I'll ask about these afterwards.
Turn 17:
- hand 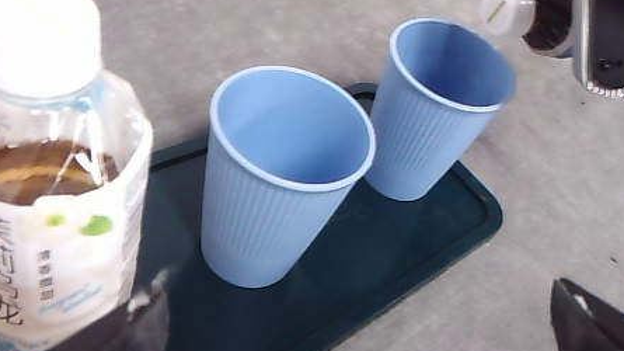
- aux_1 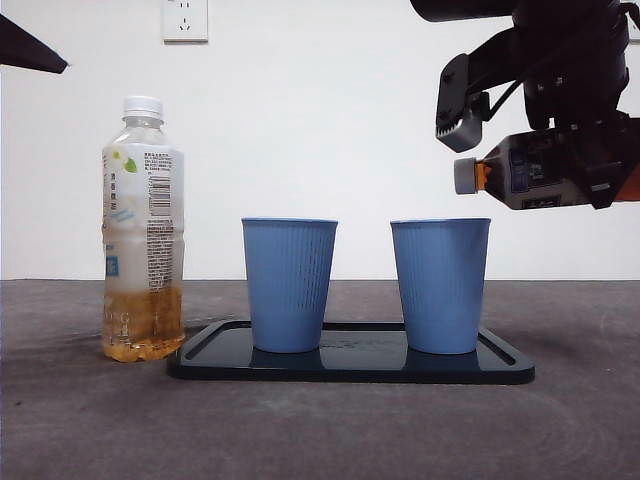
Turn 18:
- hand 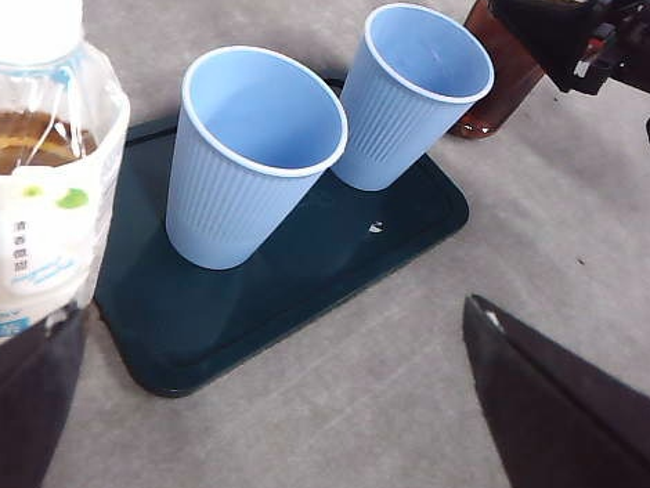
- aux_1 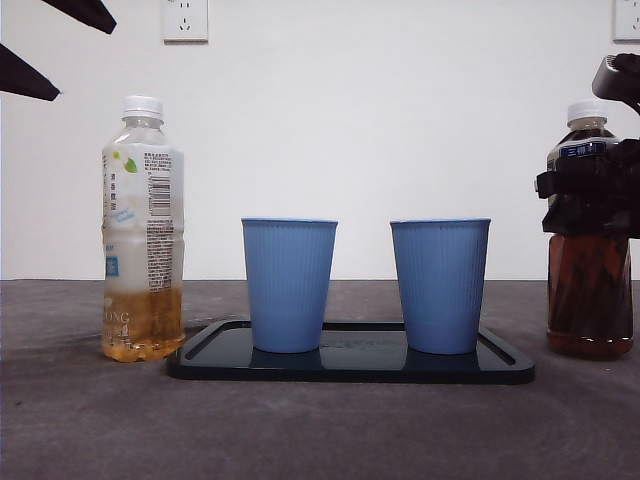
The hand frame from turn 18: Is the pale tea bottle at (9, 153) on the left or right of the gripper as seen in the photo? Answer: Left.
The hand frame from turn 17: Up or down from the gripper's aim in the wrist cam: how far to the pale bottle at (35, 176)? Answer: Up by 0.2 cm.
